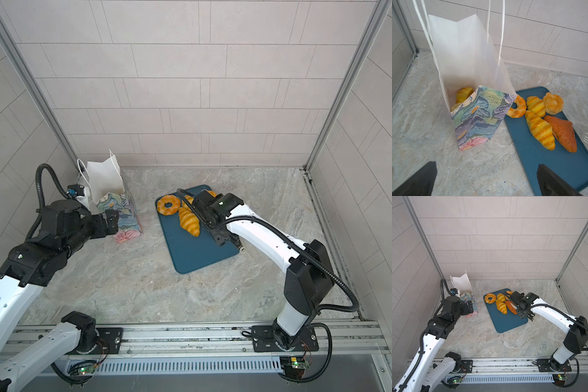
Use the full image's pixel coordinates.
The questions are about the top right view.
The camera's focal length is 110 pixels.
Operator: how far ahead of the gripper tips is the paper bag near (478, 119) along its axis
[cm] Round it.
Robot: 12
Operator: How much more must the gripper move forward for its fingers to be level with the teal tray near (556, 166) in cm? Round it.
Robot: 19
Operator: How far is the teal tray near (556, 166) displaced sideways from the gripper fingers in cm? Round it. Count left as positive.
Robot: -24
